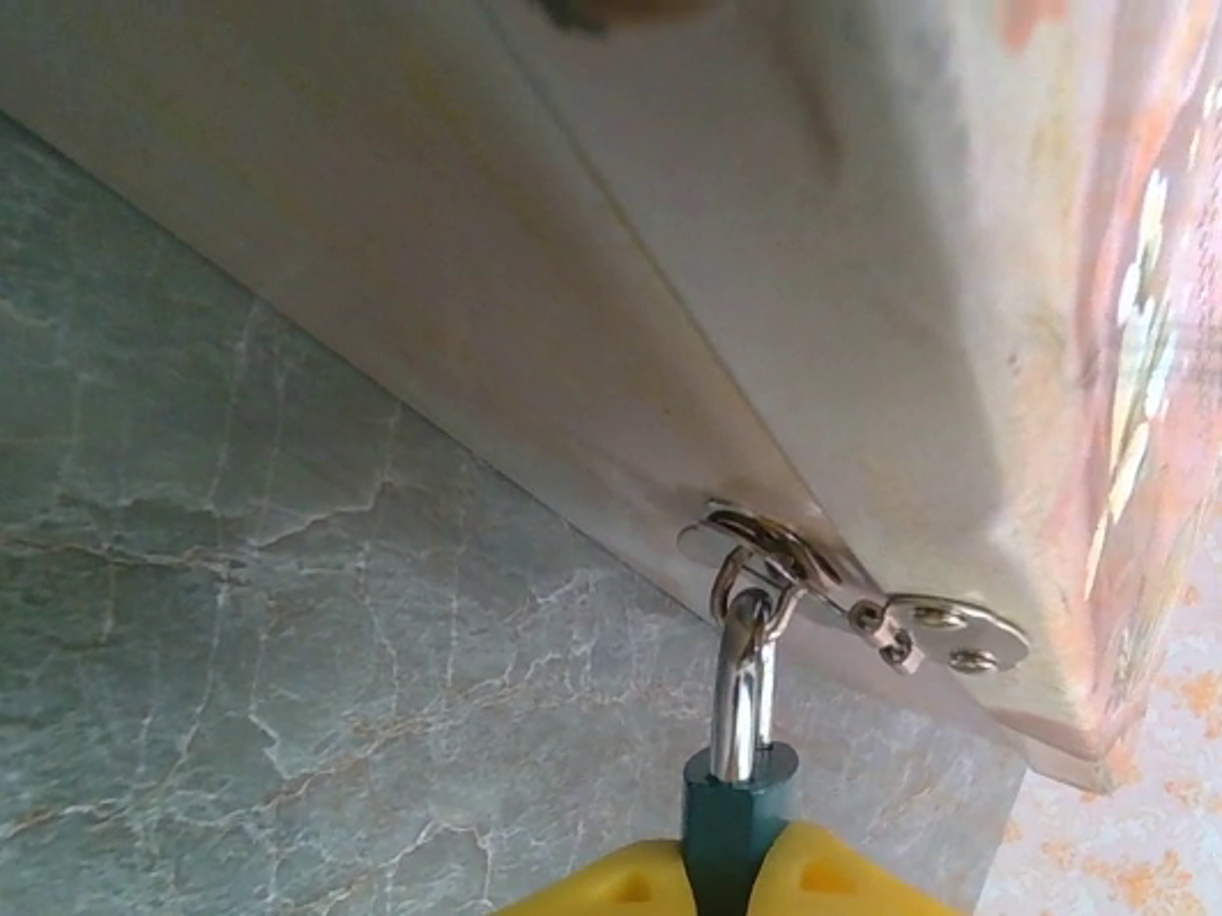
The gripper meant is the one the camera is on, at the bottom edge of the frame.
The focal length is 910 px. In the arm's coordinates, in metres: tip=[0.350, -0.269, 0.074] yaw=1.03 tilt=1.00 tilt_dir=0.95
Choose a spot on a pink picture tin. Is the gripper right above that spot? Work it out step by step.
Pink picture tin: pixel (903, 277)
Spot straight below the gripper: (346, 695)
Error right in the image ≈ -0.010 m (measured parallel to the ground, though from here the point appears right of the landing spot)
Error up in the image ≈ 0.066 m
Image right, in the arm's axes = (cos(yaw), sin(yaw)) = (cos(1.03), sin(1.03)) = (0.515, 0.857)
Image up, in the arm's axes = (-sin(yaw), cos(yaw)) = (-0.857, 0.515)
Move = error right × image right + error up × image up = -0.010 × (0.515, 0.857) + 0.066 × (-0.857, 0.515) = (-0.062, 0.025) m
New position = tip + move = (0.350, -0.269) + (-0.062, 0.025) = (0.288, -0.244) m
Distance to move = √((-0.062)² + 0.025²) = 0.067 m
Lined up (within 0.02 m)? 0.067 ≥ 0.02, so no
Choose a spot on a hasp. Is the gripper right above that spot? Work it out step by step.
Hasp: pixel (946, 627)
Spot straight below the gripper: (346, 695)
Error right in the image ≈ 0.015 m
Error up in the image ≈ 0.029 m
Image right, in the arm's axes = (cos(yaw), sin(yaw)) = (cos(1.03), sin(1.03)) = (0.515, 0.857)
Image up, in the arm's axes = (-sin(yaw), cos(yaw)) = (-0.857, 0.515)
Move = error right × image right + error up × image up = 0.015 × (0.515, 0.857) + 0.029 × (-0.857, 0.515) = (-0.017, 0.028) m
New position = tip + move = (0.350, -0.269) + (-0.017, 0.028) = (0.333, -0.241) m
Distance to move = √((-0.017)² + 0.028²) = 0.033 m
Lined up (within 0.02 m)? 0.033 ≥ 0.02, so no
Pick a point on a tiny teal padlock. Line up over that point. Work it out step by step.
Tiny teal padlock: pixel (737, 818)
Spot straight below the gripper: (346, 695)
Error right in the image ≈ -0.001 m
Error up in the image ≈ 0.013 m (measured parallel to the ground, though from here the point appears below the landing spot)
Image right, in the arm's axes = (cos(yaw), sin(yaw)) = (cos(1.03), sin(1.03)) = (0.515, 0.857)
Image up, in the arm's axes = (-sin(yaw), cos(yaw)) = (-0.857, 0.515)
Move = error right × image right + error up × image up = -0.001 × (0.515, 0.857) + 0.013 × (-0.857, 0.515) = (-0.012, 0.006) m
New position = tip + move = (0.350, -0.269) + (-0.012, 0.006) = (0.338, -0.263) m
Distance to move = √((-0.012)² + 0.006²) = 0.013 m
Lined up already (within 0.02 m)? 0.013 < 0.02, so yes
